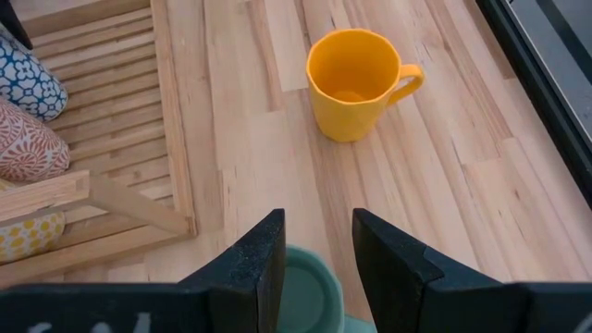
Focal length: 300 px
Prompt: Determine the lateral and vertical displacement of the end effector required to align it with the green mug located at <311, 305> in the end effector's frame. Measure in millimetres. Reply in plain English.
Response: The sideways and vertical offset from the gripper's axis to the green mug located at <311, 305> is 7 mm right and 174 mm down.

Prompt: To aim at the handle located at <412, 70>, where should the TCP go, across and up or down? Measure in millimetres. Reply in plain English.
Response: The move is 106 mm right and 43 mm up.

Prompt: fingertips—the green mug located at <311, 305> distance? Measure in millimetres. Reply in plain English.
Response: I estimate 219 mm.

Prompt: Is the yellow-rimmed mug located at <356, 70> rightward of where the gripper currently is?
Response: Yes.

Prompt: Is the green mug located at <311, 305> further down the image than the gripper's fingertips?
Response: Yes.

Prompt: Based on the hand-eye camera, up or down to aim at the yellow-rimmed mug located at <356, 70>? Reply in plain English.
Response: Up.

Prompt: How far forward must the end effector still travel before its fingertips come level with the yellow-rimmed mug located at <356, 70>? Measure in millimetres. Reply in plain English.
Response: About 262 mm, forward only.

